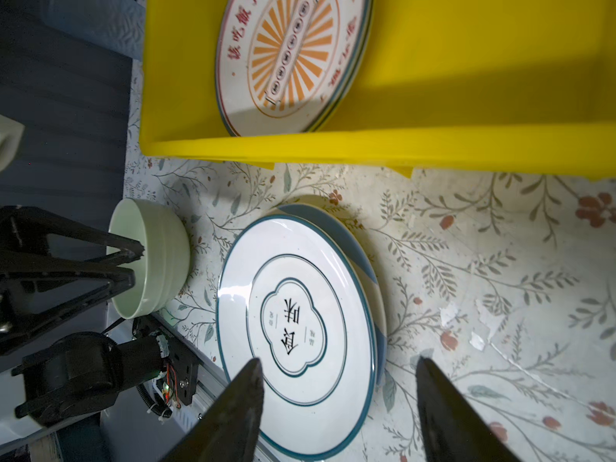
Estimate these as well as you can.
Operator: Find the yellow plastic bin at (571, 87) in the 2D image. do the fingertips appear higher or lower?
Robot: Lower.
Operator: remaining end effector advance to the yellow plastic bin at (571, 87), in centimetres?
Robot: 10.0 centimeters.
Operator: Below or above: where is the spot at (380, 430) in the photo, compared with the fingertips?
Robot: Below.
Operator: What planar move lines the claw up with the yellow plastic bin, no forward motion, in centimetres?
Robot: Right 13.2 centimeters, up 8.7 centimeters.
